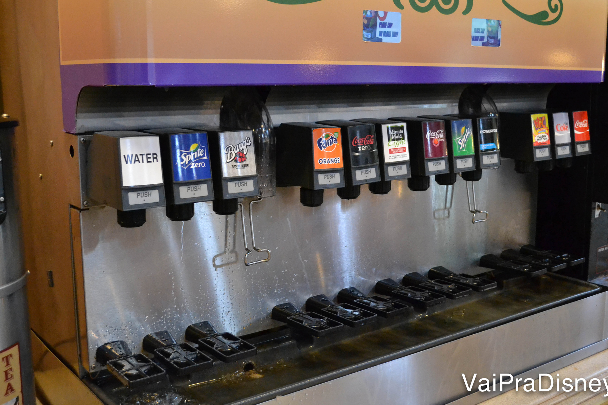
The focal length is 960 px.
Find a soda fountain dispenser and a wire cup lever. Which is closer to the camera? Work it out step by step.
Soda fountain dispenser: at (126, 173), depth ~ 139.9 cm
Wire cup lever: at (252, 235), depth ~ 169.7 cm
Compare the depths: 139.9 < 169.7
Closer to the camera: soda fountain dispenser
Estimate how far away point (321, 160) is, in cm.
158.6
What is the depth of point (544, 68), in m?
1.853
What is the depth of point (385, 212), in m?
1.905
